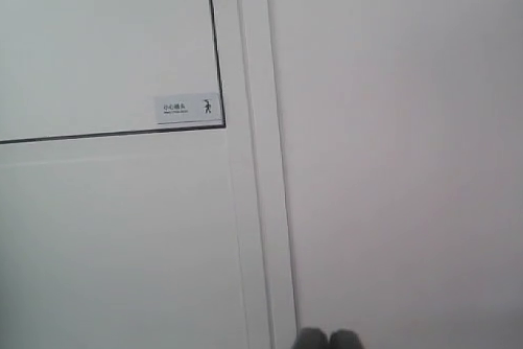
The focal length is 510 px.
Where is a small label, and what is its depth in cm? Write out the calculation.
Position in the image: (189, 108)
Edge pixels: (156, 111), (222, 108)
Apparent size = √((222 − 156)² + (111 − 108)²) = 66 px
Actual size ≈ 12.4 cm
Distance from the camera = focal length × actual size / apparent size = 510 × 12.4 / 66 = 95.8 cm
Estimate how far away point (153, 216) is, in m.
0.986
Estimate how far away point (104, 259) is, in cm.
101.7
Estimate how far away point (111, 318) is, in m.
1.041
